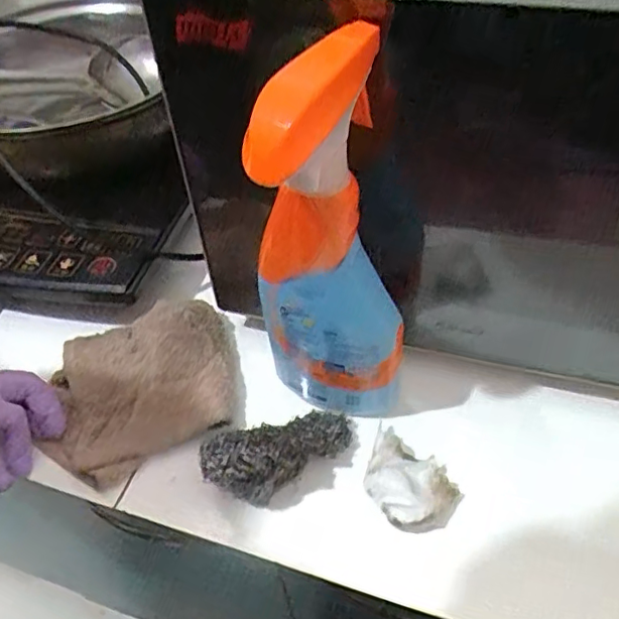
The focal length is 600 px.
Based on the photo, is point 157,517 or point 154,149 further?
point 154,149

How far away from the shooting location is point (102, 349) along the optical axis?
492 millimetres

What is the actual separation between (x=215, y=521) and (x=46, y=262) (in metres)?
0.278

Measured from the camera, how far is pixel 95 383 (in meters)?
0.468

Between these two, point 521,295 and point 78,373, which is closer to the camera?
point 78,373

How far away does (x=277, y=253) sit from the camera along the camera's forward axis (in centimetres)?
34.6

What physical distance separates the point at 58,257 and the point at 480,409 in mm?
383

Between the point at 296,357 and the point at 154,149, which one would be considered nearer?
the point at 296,357

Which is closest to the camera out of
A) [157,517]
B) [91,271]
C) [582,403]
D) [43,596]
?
[157,517]

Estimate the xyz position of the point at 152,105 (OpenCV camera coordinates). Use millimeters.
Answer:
(-140, -182, 537)

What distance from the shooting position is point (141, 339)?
473mm

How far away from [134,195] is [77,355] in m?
0.161

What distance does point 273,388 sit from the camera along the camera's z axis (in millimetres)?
564

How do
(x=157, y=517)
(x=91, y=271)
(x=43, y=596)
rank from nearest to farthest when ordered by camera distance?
(x=157, y=517) → (x=91, y=271) → (x=43, y=596)

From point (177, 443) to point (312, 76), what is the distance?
30.5 cm

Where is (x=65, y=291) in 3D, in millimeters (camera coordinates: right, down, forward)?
(-212, -15, 522)

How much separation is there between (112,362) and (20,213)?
0.675 feet

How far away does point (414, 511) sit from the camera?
383 mm

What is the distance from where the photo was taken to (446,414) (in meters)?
0.466

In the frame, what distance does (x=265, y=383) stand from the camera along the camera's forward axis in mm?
566

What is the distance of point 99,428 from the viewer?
1.478 ft

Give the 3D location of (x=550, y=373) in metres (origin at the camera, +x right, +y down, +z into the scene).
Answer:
(0.180, 0.048, 0.449)

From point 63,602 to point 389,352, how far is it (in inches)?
40.82
